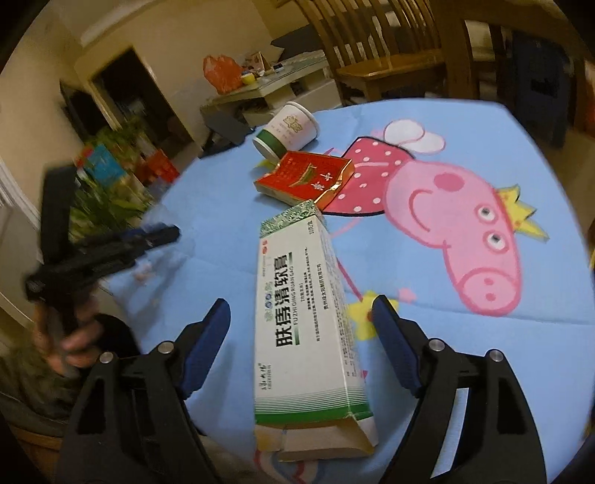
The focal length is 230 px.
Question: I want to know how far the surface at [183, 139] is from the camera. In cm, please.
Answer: 286.7 cm.

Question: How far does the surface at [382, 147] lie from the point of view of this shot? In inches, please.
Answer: 9.1 in.

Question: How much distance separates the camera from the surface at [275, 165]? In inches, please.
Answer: 11.5 in.

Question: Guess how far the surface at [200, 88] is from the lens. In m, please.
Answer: 2.540 m.

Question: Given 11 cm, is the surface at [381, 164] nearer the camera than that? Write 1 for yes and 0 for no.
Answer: 0

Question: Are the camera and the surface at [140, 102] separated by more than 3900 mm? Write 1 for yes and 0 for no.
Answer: 0

